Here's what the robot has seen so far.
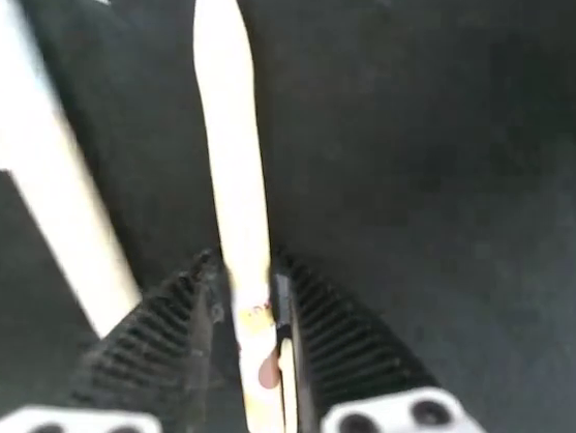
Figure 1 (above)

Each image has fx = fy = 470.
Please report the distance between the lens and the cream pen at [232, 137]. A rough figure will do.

~106 mm

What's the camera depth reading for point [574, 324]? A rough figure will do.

~142 mm

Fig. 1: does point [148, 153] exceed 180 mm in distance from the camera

no

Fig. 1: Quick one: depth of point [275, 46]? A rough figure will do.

~108 mm

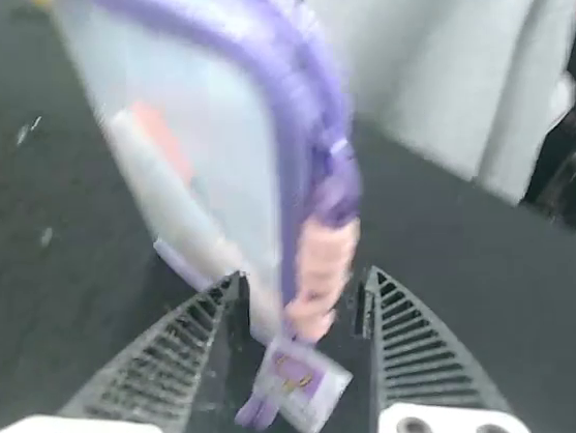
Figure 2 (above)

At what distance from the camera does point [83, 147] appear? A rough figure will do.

~370 mm

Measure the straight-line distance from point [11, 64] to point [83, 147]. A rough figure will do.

~148 mm

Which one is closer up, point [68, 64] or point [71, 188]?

point [71, 188]

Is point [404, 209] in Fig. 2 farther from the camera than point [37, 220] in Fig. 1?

yes

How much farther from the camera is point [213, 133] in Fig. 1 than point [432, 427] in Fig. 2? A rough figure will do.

30 mm

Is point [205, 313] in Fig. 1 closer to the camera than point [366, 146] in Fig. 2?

yes

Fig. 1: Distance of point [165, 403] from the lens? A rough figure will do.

~85 mm

